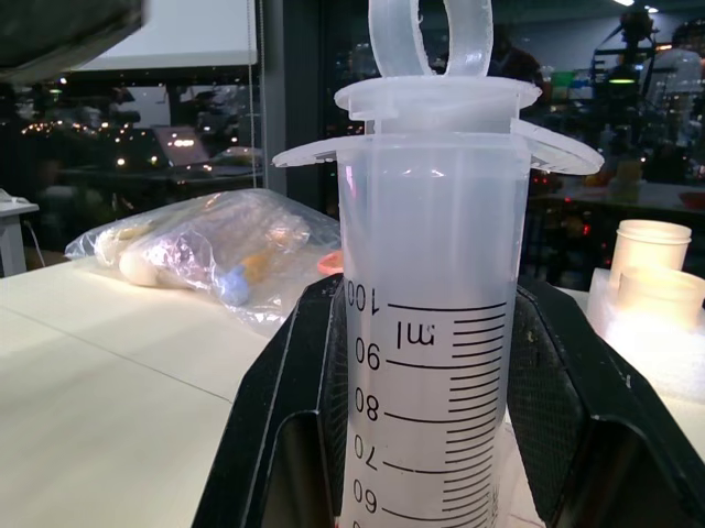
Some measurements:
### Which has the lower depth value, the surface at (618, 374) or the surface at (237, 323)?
The surface at (618, 374)

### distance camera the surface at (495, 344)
7.5cm

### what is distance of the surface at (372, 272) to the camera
7.5cm

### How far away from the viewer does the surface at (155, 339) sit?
41.5cm

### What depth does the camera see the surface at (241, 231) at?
56.7cm

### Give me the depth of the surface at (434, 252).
7.0cm

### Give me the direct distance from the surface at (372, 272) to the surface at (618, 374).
3.9cm

